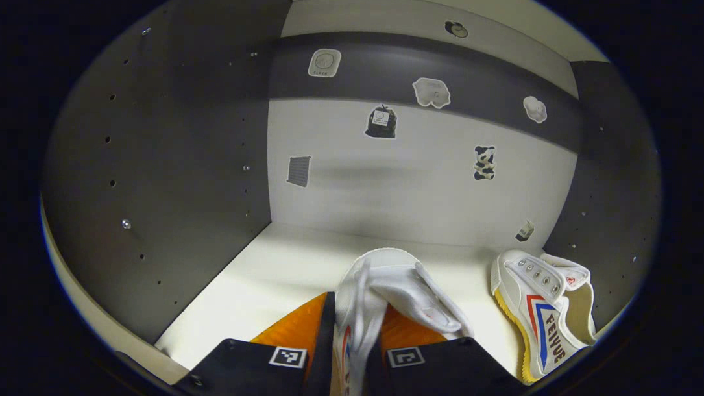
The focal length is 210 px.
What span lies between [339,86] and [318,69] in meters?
0.034

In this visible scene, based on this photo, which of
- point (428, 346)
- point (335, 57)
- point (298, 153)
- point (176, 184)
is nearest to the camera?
point (428, 346)

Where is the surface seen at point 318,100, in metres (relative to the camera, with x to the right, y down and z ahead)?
(-0.038, -0.128, 0.213)

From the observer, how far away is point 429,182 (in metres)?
0.265

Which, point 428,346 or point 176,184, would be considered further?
point 176,184

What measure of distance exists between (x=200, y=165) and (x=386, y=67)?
214 mm

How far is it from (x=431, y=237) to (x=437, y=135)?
18.2cm

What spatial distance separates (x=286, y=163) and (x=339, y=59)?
162mm

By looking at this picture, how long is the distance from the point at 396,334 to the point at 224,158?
0.201 meters

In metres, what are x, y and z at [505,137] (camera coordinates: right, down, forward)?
(0.209, -0.093, 0.216)

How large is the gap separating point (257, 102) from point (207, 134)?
85 mm

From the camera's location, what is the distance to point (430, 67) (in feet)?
0.583

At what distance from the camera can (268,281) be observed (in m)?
0.184

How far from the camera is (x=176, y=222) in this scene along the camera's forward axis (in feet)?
0.371

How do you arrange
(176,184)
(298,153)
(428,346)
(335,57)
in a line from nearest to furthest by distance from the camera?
1. (428,346)
2. (176,184)
3. (335,57)
4. (298,153)

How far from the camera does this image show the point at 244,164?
0.200 m

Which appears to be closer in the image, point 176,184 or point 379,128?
point 176,184

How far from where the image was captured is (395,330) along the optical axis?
0.081m

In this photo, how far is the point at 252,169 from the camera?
0.715 ft

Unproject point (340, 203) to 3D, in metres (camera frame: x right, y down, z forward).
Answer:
(-0.016, 0.009, 0.293)

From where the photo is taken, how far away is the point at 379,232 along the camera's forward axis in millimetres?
314

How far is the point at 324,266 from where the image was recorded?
21.9cm

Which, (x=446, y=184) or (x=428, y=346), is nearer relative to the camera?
(x=428, y=346)
